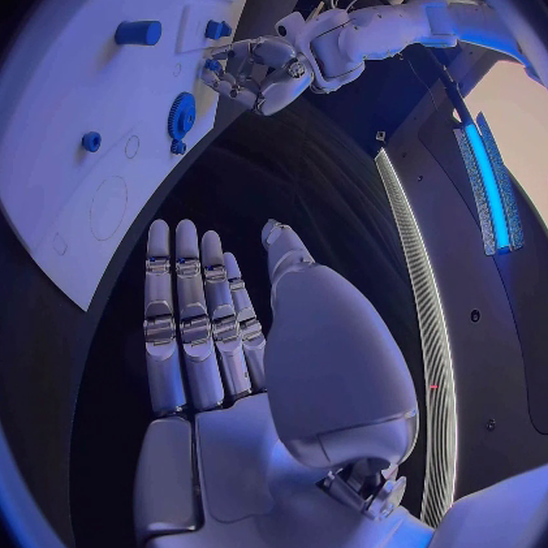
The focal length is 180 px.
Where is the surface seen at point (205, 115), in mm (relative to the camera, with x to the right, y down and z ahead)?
(-141, -258, 288)

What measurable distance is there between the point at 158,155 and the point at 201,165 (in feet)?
0.664

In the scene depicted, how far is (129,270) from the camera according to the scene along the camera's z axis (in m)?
0.232

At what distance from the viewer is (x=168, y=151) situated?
0.230 meters

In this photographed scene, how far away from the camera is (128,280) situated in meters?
0.227

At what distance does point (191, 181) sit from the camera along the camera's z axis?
0.364 meters

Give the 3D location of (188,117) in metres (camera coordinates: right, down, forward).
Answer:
(-0.131, -0.190, 0.210)

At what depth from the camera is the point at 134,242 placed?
0.795 feet

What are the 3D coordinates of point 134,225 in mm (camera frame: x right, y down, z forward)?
(-226, -66, 231)

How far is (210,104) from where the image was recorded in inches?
11.14

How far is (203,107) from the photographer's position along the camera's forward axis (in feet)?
0.871

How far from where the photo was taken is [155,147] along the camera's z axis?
0.193 metres

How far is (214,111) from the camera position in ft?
1.039
